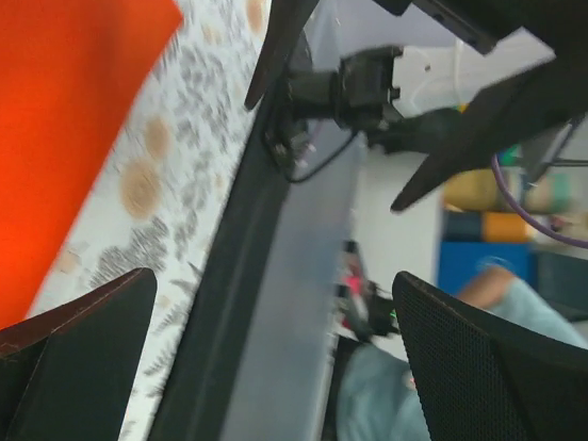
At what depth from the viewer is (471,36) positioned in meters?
0.20

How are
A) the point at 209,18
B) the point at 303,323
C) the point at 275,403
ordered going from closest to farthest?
the point at 209,18
the point at 275,403
the point at 303,323

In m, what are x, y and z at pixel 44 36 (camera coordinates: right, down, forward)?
(-0.109, -0.080, 0.177)

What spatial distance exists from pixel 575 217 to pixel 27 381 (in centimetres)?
293.0

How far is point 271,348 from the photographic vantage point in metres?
0.55

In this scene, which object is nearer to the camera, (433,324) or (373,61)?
(433,324)

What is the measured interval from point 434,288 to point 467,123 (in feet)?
0.33

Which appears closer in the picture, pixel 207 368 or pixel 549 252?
pixel 207 368

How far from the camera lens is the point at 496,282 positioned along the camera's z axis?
3.591ft

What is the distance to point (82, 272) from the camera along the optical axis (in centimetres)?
24.8

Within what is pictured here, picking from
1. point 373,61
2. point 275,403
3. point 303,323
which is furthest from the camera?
point 303,323

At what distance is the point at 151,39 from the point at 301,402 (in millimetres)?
626

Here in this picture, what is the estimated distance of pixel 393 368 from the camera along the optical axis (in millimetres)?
1064

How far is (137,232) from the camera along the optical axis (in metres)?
0.29

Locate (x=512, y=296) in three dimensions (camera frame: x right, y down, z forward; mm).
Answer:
(538, 188, 1044)

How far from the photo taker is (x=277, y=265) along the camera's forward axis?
1.815ft

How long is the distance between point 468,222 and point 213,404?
242.7 centimetres

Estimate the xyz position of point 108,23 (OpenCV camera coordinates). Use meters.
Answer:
(-0.096, -0.101, 0.210)

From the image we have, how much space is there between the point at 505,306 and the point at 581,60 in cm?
103.3

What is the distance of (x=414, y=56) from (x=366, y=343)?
0.84m

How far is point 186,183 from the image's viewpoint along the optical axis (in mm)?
348

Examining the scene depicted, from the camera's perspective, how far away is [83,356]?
0.309 ft

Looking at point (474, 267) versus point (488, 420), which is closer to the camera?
point (488, 420)
